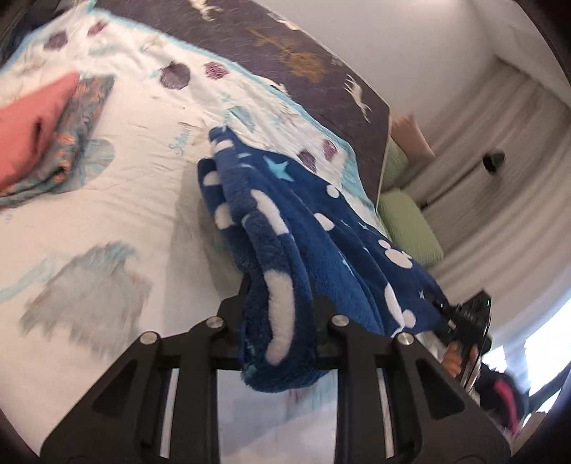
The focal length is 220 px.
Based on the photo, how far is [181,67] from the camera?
47.9cm

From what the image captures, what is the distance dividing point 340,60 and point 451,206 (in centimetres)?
109.7

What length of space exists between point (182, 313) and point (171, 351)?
4.38 inches

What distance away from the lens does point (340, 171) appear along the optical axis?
91.5 centimetres

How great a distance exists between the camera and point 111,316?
0.127 m

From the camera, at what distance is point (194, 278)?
191 millimetres

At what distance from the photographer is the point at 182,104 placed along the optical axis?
480 mm

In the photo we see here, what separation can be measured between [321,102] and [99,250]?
39.59 inches

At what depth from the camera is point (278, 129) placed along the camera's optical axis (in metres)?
0.695

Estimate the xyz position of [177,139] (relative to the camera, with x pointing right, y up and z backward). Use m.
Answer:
(-0.160, 0.141, -0.304)

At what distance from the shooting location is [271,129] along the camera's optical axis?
0.675 metres

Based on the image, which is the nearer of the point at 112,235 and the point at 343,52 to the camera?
the point at 112,235

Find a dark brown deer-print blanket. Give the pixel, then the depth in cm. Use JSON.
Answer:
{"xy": [303, 57], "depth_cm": 80.4}

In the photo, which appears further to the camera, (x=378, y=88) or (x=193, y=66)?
(x=378, y=88)

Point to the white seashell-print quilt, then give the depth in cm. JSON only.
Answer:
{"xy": [118, 199], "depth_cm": 18.9}

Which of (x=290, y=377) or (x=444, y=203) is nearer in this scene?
(x=290, y=377)

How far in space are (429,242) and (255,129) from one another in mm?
1040

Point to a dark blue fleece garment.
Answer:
(303,228)

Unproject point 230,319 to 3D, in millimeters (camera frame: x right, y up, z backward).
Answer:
(-19, -37, -80)

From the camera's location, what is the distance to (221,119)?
0.545 meters
